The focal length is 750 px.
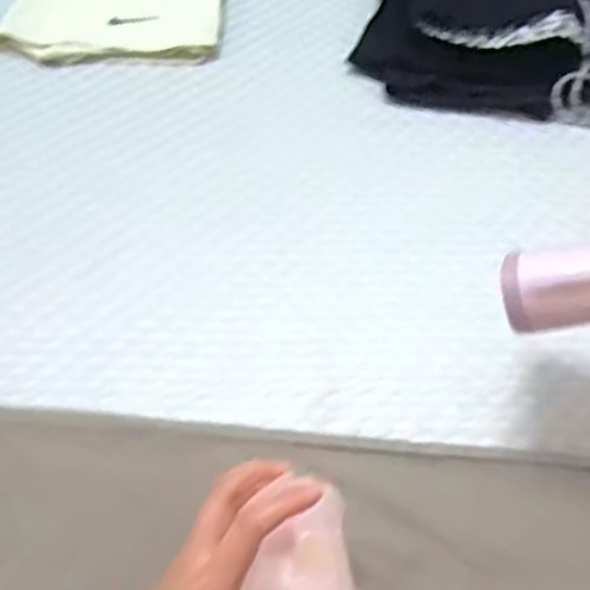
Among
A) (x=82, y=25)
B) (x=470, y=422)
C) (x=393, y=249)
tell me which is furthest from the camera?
(x=82, y=25)

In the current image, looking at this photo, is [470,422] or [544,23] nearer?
[470,422]

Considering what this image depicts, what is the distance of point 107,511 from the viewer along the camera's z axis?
1.725ft

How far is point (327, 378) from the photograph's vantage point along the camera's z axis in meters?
0.579

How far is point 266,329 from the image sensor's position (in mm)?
600

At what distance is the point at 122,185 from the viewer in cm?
71.5

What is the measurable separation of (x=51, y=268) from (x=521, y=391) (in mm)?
405

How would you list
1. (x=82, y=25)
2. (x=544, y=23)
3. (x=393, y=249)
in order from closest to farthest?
(x=393, y=249), (x=544, y=23), (x=82, y=25)

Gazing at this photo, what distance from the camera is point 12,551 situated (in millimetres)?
503

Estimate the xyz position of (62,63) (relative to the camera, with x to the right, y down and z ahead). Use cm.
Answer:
(-25.7, -25.5, 82.0)

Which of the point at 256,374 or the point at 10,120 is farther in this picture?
the point at 10,120

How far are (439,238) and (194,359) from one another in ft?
0.790

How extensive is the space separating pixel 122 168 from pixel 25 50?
0.733 ft

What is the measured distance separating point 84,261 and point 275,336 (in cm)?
19.0

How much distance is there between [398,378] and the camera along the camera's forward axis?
578 mm

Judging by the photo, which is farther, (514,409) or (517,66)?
(517,66)

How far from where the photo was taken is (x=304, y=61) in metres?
0.816

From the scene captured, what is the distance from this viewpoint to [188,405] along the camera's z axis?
0.566 meters

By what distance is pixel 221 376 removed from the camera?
57.8 centimetres

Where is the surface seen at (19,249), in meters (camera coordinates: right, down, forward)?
(-0.246, -0.040, 0.666)

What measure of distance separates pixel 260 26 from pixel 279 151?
0.696ft

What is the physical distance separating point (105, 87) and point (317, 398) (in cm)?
44.0

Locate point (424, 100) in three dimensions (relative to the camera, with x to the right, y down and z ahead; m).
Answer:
(0.133, -0.199, 0.762)
